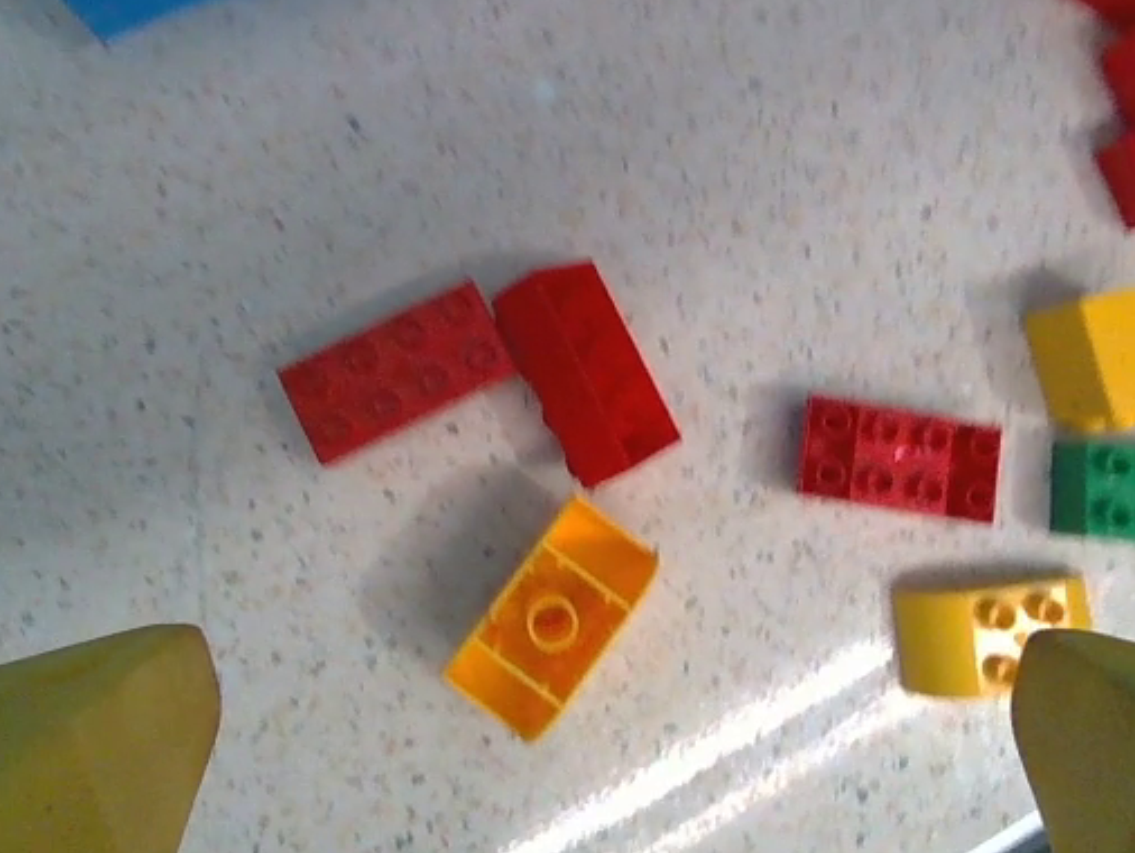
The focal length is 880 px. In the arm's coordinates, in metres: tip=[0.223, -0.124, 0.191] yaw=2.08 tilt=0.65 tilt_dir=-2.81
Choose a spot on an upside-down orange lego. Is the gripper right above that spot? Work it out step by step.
Upside-down orange lego: at (552, 613)
Going straight down, the gripper lands at: (541, 569)
Error right in the picture: about 0.003 m
Error up in the picture: about -0.012 m
Picture right, in the arm's axes = (cos(yaw), sin(yaw)) = (cos(2.08), sin(2.08)) = (-0.487, 0.873)
Picture up, in the arm's axes = (-sin(yaw), cos(yaw)) = (-0.873, -0.487)
Move = error right * picture right + error up * picture up = 0.003 * (-0.487, 0.873) + (-0.012) * (-0.873, -0.487) = (0.009, 0.008) m
Goal = tip + move = (0.223, -0.124) + (0.009, 0.008) = (0.232, -0.116) m
Distance to move = sqrt(0.009^2 + 0.008^2) = 0.012 m
Lined up (within 0.02 m)? 0.012 < 0.02, so yes
